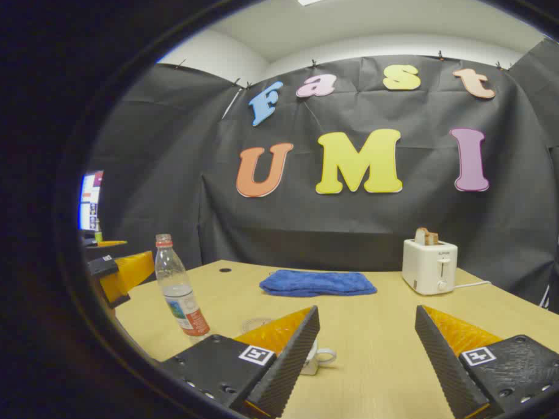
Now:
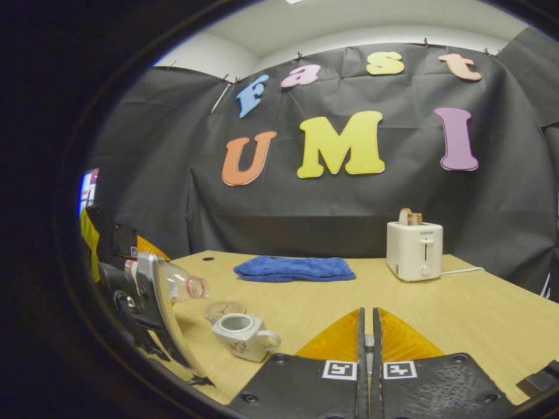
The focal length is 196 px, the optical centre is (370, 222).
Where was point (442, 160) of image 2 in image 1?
[456, 181]
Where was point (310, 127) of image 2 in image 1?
[328, 142]
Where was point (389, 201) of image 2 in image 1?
[405, 219]
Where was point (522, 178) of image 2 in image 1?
[528, 198]
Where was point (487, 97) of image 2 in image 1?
[499, 115]
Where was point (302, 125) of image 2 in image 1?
[321, 139]
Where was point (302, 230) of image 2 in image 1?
[320, 244]
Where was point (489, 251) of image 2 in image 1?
[495, 265]
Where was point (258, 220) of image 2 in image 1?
[275, 233]
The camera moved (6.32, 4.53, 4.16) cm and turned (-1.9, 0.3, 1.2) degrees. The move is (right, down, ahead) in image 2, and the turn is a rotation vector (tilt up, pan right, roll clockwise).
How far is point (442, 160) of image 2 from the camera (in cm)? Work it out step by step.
Match in image 1: (456, 181)
Lens distortion: too large to triangulate
Depth by eye ≈ 65.8 cm
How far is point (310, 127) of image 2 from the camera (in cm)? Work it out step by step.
Match in image 1: (328, 142)
Lens distortion: too large to triangulate
Depth by eye ≈ 75.4 cm
